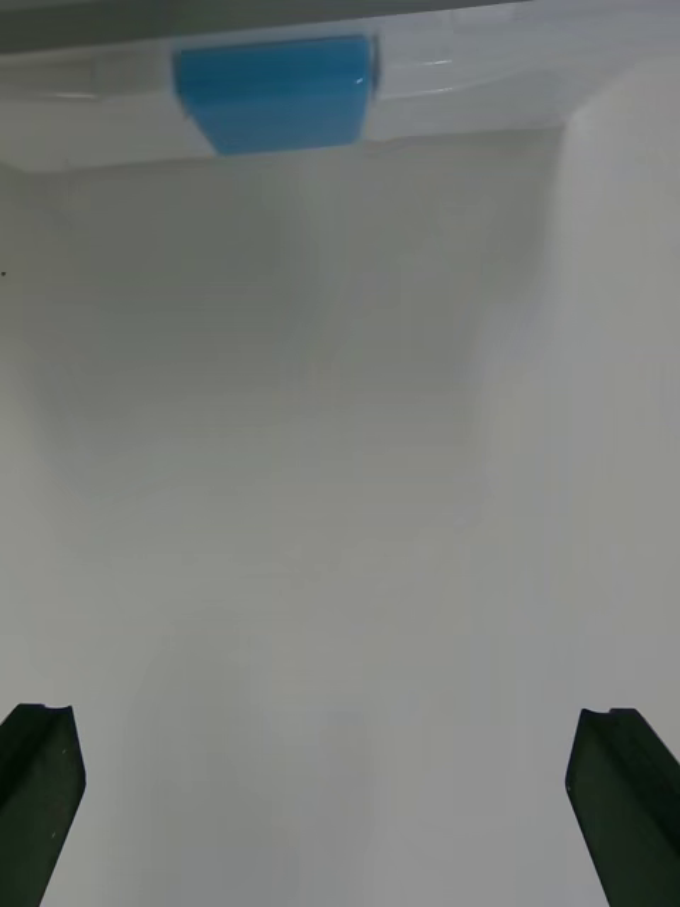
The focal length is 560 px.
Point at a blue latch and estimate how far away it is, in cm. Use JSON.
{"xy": [276, 87], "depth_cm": 13.7}
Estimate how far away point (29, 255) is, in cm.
23.8
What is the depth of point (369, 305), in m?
0.244
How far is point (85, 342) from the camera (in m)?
0.246
